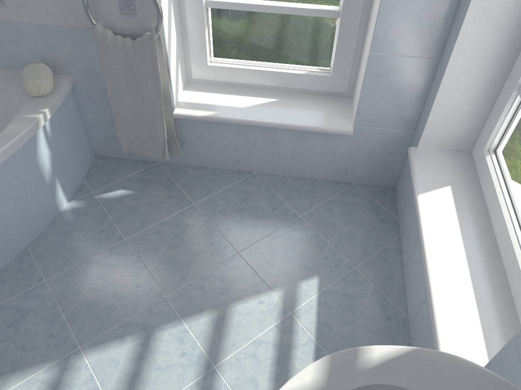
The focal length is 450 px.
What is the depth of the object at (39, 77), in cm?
179.2
